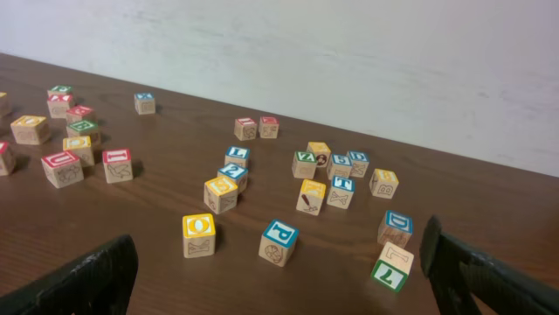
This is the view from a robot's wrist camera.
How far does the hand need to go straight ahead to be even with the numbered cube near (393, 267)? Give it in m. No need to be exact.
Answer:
roughly 0.14 metres
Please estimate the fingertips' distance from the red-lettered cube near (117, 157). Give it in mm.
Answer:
roughly 323 millimetres
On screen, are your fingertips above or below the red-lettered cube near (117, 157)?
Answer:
below
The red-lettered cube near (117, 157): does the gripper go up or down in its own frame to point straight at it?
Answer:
down
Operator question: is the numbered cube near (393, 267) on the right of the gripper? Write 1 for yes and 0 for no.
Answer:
1
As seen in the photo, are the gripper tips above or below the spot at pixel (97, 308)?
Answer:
above
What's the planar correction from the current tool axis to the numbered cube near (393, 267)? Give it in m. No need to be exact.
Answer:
0.11 metres right; 0.15 metres down
